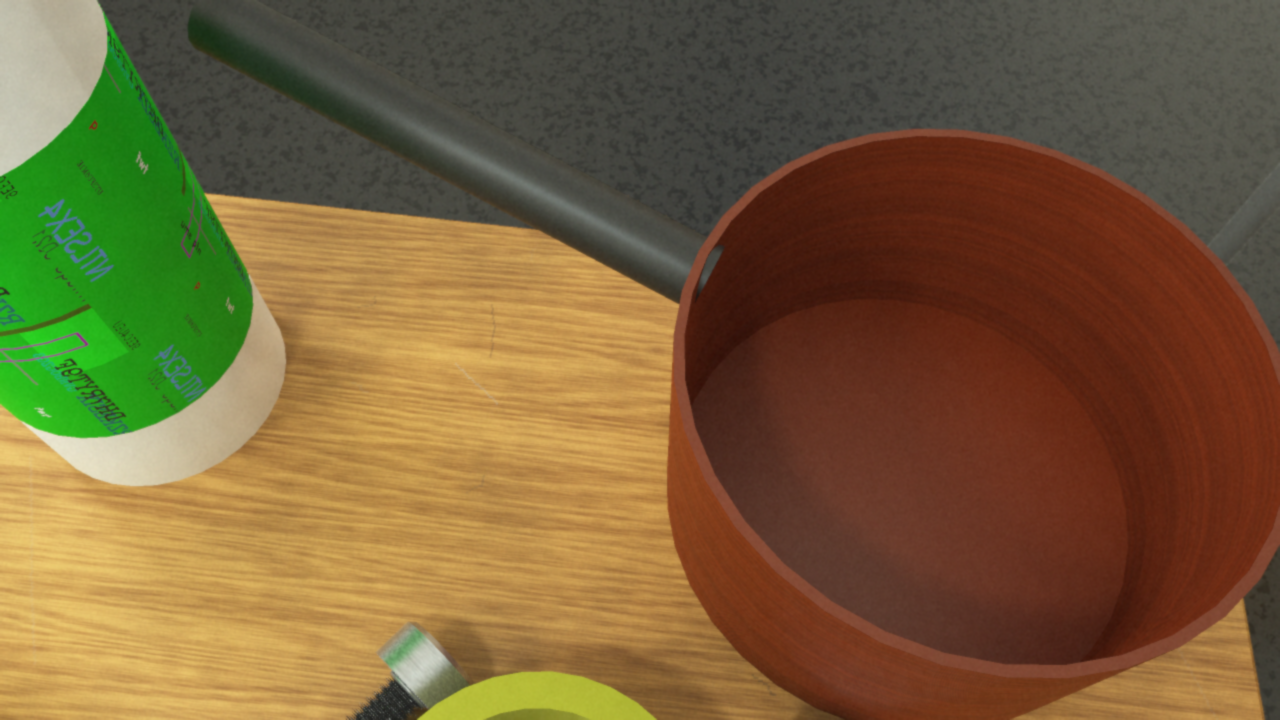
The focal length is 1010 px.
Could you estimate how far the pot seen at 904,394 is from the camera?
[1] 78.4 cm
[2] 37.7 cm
2

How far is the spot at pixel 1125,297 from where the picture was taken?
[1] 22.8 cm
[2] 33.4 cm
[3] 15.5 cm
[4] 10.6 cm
2

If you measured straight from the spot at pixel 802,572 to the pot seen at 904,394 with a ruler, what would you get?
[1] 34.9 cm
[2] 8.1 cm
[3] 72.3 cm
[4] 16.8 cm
2

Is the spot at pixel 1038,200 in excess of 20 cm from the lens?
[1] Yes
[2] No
1

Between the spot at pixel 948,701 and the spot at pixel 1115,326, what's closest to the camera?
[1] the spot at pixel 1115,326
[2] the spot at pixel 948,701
2

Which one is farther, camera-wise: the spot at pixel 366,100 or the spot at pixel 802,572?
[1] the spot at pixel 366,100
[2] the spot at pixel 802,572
2

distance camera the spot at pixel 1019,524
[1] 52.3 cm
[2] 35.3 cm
2

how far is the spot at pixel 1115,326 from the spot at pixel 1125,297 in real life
1.3 cm

